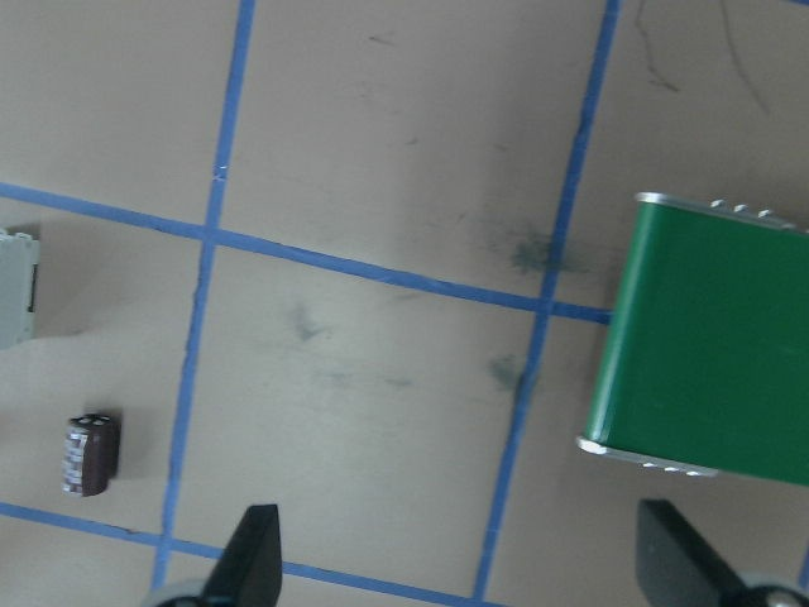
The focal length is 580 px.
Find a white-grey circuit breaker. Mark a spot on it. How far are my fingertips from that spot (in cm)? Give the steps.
Where the fingertips would meet: pixel (453, 515), depth ≈ 16.0 cm
White-grey circuit breaker: pixel (18, 247), depth ≈ 39.3 cm
Ahead = object depth − fingertip depth = 39.3 − 16.0 = 23.3 cm
Right of the fingertips ≈ -27.6 cm
Down from the fingertips ≈ -9.6 cm
Straight-line distance = √(ahead² + right² + down²) = √(23.3² + (-27.6)² + (-9.6)²) = 37.4 cm
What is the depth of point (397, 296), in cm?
41.7
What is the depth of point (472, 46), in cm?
39.5
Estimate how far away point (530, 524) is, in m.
0.438
